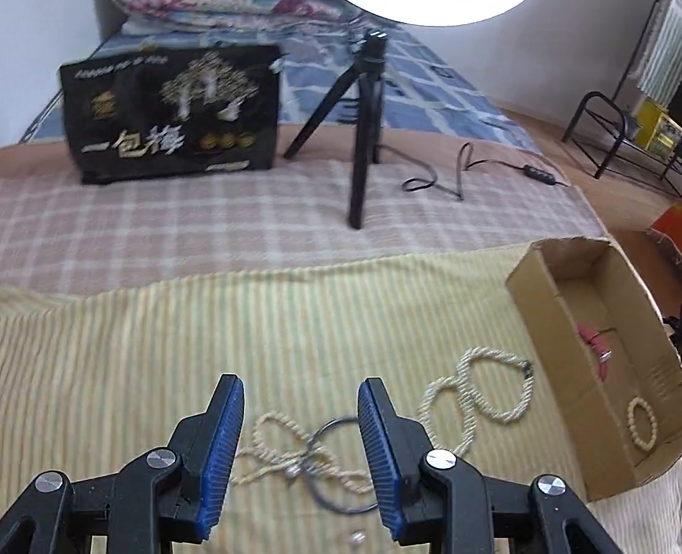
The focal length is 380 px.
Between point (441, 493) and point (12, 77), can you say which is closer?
point (441, 493)

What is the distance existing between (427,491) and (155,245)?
32.0 centimetres

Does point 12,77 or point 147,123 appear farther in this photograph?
point 12,77

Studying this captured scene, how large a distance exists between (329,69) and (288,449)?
763 mm

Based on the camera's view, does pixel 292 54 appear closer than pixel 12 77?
No

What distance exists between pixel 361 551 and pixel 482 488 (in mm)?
190

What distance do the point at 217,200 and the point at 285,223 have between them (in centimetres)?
7.7

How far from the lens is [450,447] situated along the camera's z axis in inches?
10.24

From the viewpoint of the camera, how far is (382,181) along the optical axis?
45.6 centimetres

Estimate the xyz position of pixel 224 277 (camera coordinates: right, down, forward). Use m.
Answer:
(-0.098, 0.000, 0.310)

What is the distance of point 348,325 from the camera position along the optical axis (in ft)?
1.02

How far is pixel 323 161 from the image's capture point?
46.0 centimetres

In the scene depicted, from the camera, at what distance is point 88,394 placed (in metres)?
0.22

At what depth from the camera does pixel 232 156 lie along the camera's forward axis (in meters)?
0.39

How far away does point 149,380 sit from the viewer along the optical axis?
0.24 meters

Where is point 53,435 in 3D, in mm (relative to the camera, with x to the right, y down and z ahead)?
(-196, 110, 190)

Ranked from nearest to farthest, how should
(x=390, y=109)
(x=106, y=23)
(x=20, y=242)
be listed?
(x=20, y=242)
(x=390, y=109)
(x=106, y=23)

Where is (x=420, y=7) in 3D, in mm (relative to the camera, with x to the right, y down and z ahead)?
(79, -243, 278)

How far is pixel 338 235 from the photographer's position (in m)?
0.38

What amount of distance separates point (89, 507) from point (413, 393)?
0.843 feet

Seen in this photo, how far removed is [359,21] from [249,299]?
100.2 centimetres

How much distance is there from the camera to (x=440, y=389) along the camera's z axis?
0.29 m

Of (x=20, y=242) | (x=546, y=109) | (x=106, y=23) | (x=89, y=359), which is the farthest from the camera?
(x=546, y=109)
